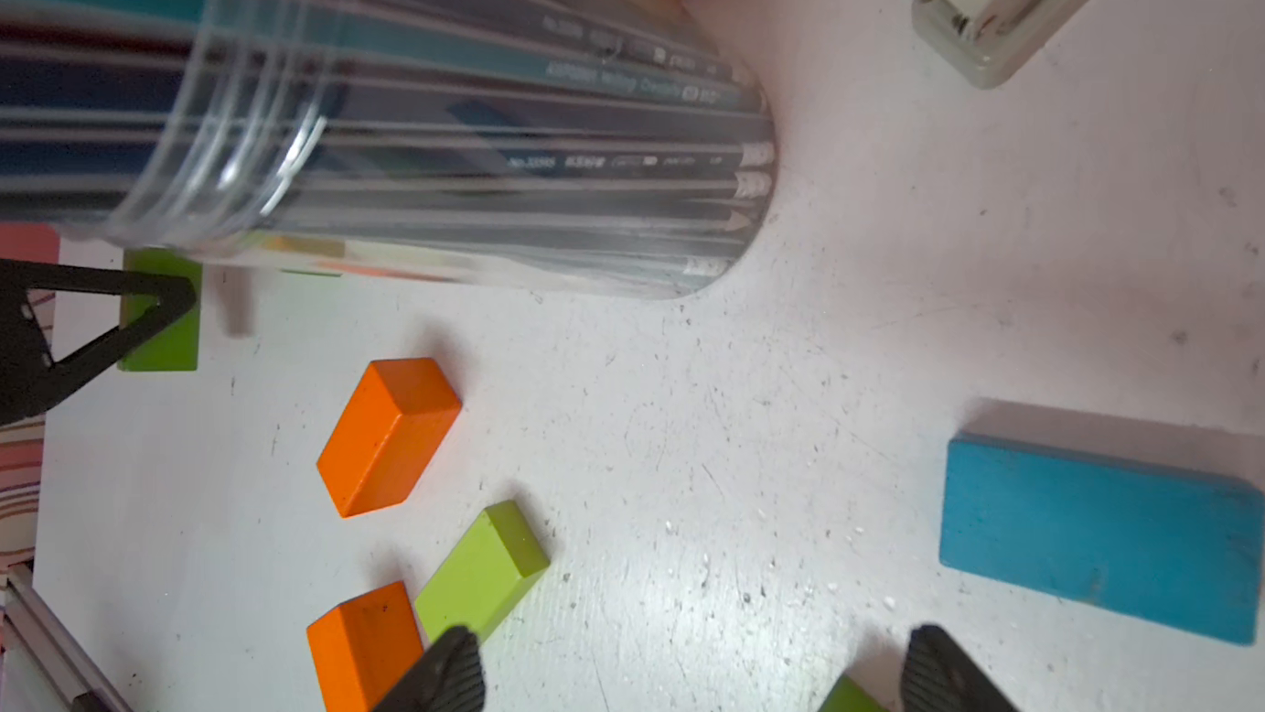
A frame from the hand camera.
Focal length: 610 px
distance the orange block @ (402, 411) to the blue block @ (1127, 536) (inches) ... 9.4
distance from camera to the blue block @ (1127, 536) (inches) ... 5.3
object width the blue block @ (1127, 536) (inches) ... 1.2
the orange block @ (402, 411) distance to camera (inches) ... 9.6
